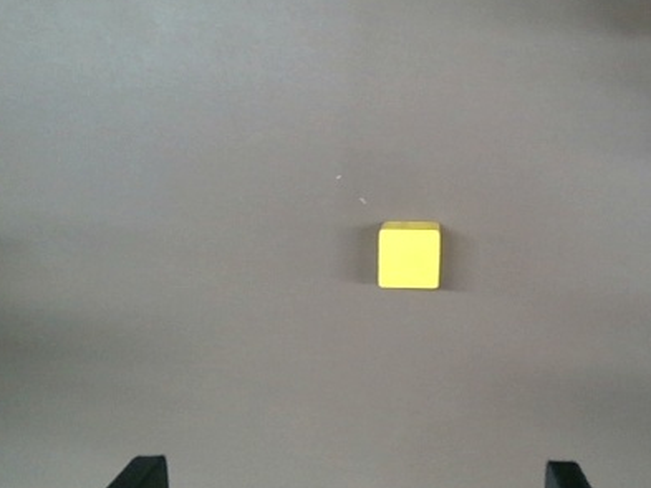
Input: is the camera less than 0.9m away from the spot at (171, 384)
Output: Yes
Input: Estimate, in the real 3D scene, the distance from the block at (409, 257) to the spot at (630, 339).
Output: 0.225m
